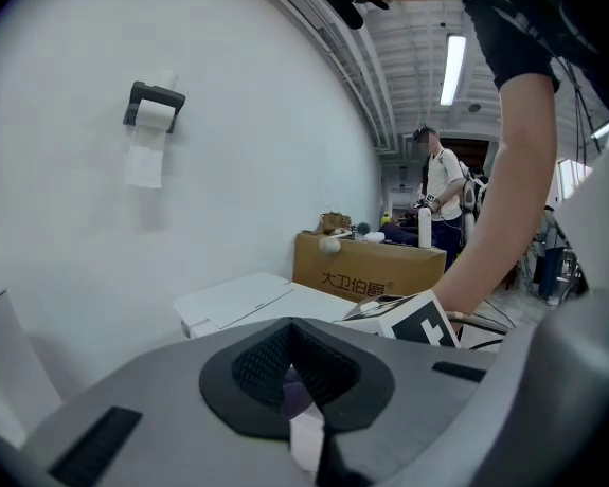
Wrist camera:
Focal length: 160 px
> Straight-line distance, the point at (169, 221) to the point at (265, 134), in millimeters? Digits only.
609
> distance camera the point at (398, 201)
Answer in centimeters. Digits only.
382.8
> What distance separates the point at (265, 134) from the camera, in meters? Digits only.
0.700
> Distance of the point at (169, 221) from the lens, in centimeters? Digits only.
42.1
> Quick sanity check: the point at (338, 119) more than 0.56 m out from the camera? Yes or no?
Yes
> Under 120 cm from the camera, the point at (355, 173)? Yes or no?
No
